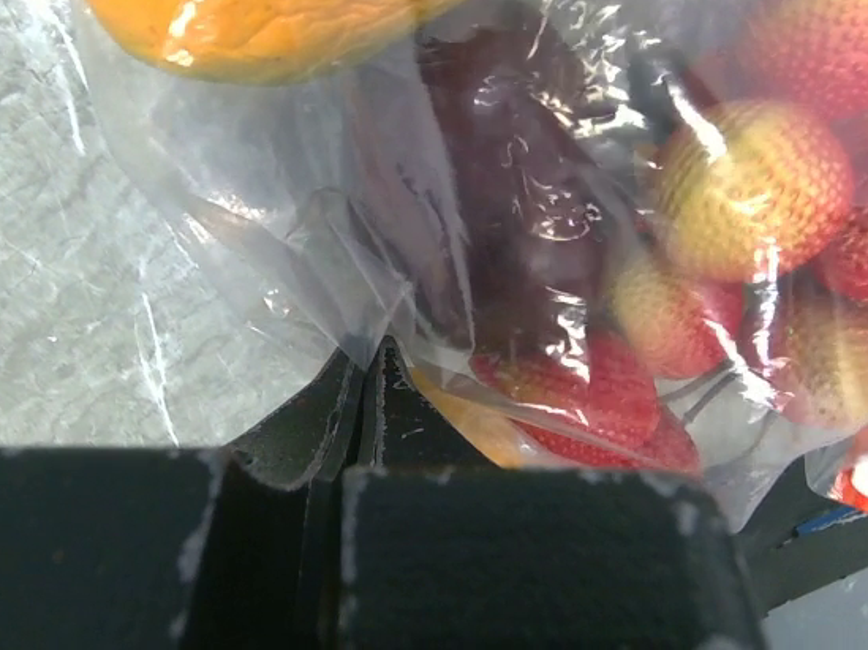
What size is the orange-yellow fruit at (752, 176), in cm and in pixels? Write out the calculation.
Physical size ≈ 4.6 cm
Edges: (752, 100), (752, 280)
Size in the image = 280 - 100 = 180 px
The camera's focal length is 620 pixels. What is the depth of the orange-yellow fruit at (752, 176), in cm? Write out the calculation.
Depth = focal length * physical size / size in the image = 620 * 4.6 / 180 = 15.8 cm
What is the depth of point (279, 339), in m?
0.217
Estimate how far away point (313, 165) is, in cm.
18.1
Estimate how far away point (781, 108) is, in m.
0.154
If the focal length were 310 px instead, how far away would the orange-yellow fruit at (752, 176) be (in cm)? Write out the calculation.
Depth = focal length * physical size / size in the image = 310 * 4.6 / 180 = 7.9 cm
